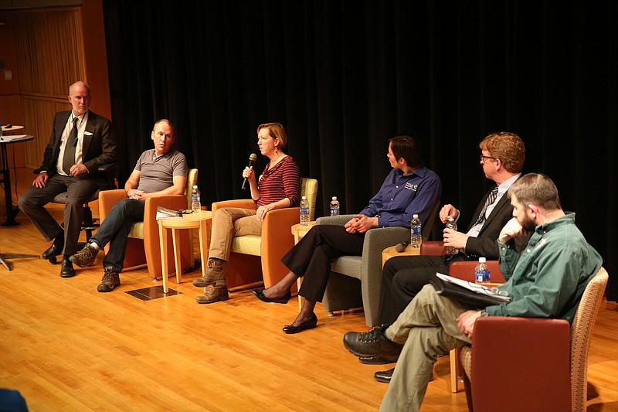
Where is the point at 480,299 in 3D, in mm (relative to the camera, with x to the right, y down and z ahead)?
(665, 362, 3066)

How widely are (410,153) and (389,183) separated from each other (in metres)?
0.28

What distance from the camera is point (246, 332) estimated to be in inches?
183

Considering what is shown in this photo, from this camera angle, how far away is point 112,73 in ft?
30.5

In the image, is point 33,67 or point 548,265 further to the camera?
point 33,67

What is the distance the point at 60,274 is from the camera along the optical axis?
618 cm

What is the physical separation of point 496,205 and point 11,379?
2.59 metres

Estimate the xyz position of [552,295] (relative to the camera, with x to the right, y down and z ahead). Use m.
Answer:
(0.88, 0.32, 2.86)

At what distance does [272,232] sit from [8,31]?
799cm

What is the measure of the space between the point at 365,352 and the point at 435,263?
67 cm

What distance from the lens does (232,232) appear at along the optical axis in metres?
5.36

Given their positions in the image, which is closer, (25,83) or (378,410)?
(378,410)

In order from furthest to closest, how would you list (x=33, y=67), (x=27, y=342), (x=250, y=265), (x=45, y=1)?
(x=33, y=67), (x=45, y=1), (x=250, y=265), (x=27, y=342)

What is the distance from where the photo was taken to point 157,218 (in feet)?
18.5

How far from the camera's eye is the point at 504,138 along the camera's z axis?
396cm

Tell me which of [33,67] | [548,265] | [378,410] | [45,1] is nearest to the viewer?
[548,265]

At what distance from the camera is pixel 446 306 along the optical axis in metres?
3.16

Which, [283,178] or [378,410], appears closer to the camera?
[378,410]

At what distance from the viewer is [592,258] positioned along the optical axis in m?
2.97

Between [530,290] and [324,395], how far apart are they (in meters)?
1.19

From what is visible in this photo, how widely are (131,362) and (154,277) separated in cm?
181

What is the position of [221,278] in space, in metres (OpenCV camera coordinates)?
(-0.59, 0.49, 5.29)

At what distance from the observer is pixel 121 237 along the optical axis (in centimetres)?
595
